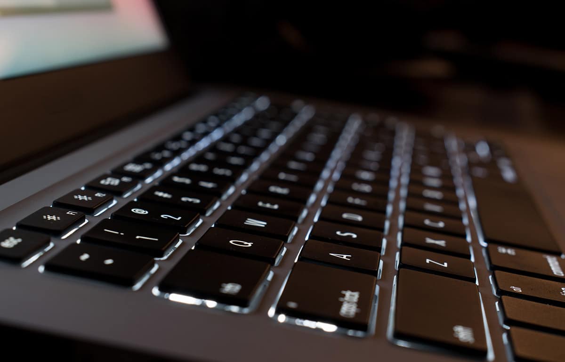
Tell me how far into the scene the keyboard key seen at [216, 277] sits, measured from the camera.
About 9.7 centimeters
